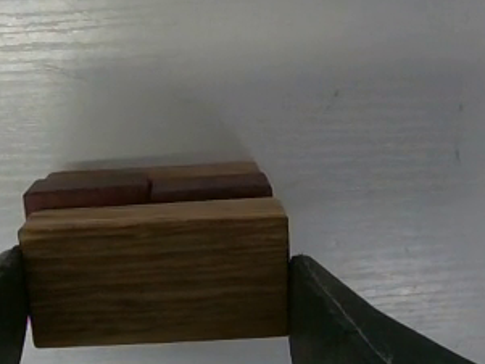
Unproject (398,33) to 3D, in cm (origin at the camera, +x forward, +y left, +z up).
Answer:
(17.4, -4.1, 4.0)

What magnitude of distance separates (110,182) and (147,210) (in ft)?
0.060

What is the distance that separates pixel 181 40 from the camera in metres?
0.169

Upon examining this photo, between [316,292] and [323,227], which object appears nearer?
[316,292]

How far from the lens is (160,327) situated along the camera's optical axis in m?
0.150

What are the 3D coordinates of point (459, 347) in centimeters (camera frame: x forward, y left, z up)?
(20.2, -6.7, -5.1)

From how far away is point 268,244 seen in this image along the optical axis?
147mm

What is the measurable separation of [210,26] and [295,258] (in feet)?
0.221

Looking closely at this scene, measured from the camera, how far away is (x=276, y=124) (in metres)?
0.178

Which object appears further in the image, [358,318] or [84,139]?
[84,139]

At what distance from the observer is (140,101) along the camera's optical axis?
172mm

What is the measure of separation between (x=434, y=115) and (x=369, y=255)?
0.145 ft

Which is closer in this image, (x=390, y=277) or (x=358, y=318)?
(x=358, y=318)

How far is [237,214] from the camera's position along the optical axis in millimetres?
147

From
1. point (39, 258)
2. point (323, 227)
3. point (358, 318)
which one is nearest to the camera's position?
point (358, 318)

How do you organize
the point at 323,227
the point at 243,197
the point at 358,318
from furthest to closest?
the point at 323,227, the point at 243,197, the point at 358,318

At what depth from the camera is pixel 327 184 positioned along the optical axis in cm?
18.4

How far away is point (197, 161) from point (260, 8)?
4.5 centimetres

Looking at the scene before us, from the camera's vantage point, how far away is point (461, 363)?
0.088m

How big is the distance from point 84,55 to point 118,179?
35 mm

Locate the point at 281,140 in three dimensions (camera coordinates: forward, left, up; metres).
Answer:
(0.179, -0.010, 0.011)

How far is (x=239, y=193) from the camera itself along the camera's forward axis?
16.3cm
